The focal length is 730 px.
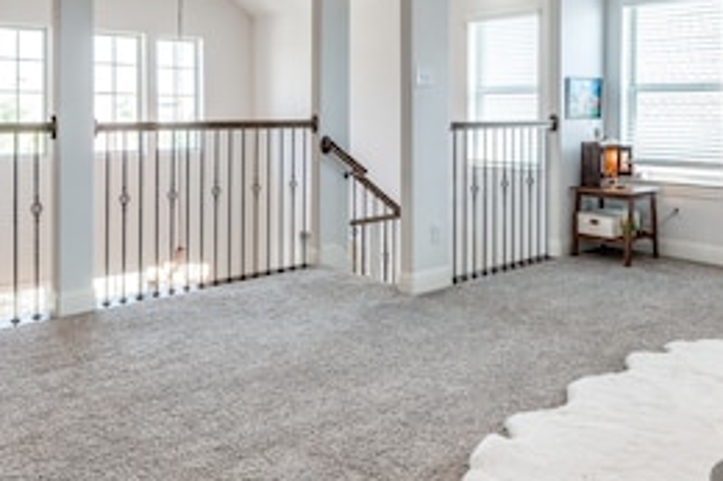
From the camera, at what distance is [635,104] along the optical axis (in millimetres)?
5483

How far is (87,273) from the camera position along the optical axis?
4413 millimetres

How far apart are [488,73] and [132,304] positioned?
152 inches

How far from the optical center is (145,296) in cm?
460

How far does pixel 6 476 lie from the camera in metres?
2.61

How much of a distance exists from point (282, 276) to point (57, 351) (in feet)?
5.05

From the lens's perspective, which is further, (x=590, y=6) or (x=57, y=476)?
(x=590, y=6)

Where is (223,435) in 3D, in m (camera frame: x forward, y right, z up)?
(2.81, -0.44, -0.64)

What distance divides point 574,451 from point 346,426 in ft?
2.68

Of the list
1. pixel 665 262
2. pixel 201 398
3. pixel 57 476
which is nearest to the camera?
pixel 57 476

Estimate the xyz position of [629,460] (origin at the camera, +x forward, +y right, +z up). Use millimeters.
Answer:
(2355, 862, -683)

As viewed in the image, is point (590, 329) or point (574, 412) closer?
point (574, 412)

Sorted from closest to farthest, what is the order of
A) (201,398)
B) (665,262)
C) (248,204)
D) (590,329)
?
(201,398), (590,329), (665,262), (248,204)

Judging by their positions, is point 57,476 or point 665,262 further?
point 665,262

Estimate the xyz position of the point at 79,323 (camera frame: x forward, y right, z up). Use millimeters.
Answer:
(4197, -1388, -377)

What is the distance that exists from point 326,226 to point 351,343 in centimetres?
175

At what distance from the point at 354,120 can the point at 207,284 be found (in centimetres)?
350

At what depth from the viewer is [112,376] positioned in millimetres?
3418

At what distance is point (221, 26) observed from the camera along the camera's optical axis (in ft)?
28.7

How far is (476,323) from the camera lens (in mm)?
3915

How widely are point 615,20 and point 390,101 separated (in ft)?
8.55

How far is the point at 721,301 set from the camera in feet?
13.5

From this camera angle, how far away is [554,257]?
548cm
